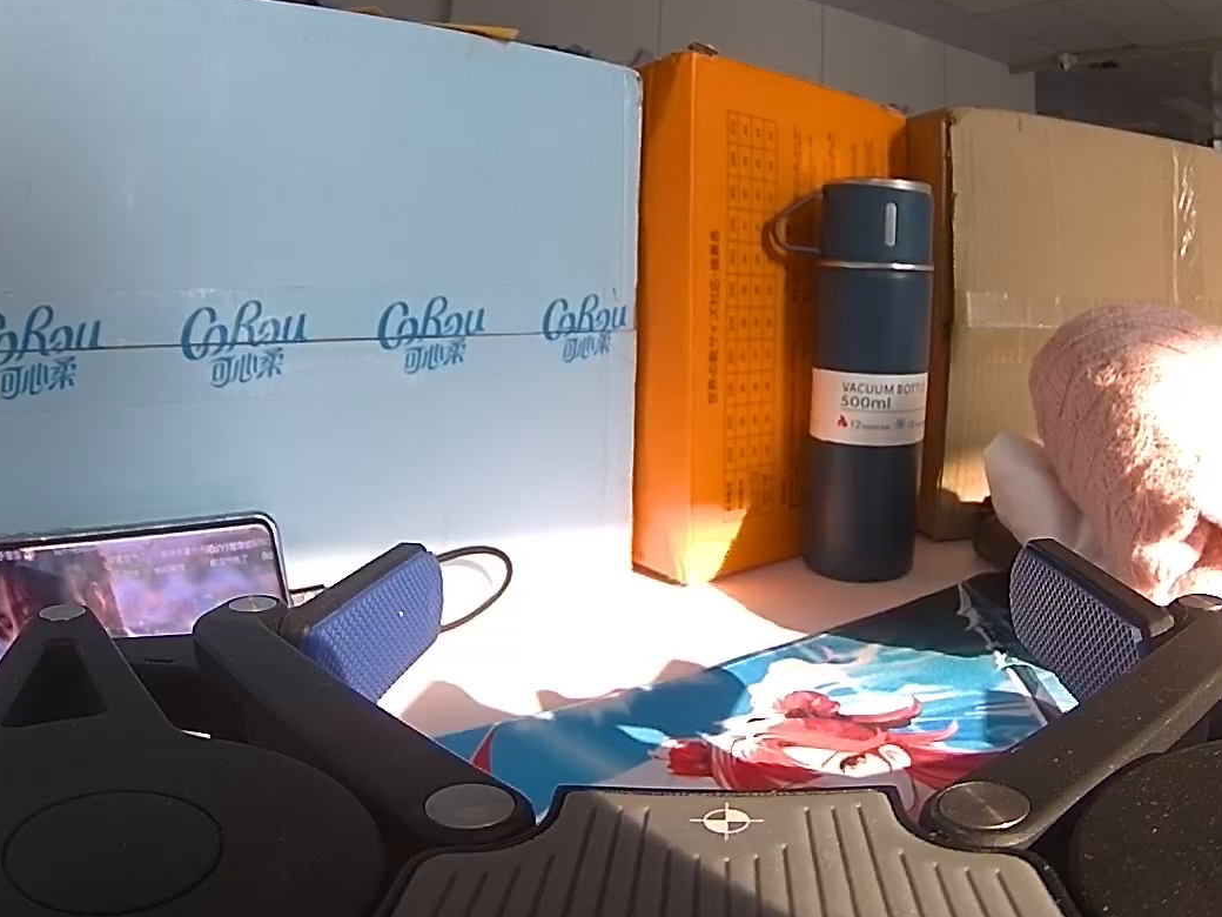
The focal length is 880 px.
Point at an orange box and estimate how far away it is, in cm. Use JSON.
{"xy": [729, 327], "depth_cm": 46.7}
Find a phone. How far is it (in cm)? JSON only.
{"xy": [94, 586], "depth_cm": 24.2}
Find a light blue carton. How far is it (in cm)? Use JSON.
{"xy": [200, 327], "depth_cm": 28.6}
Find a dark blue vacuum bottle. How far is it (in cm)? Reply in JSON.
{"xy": [864, 386], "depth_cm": 46.3}
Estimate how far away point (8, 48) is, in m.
0.219
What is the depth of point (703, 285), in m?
0.453
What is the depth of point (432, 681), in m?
0.319
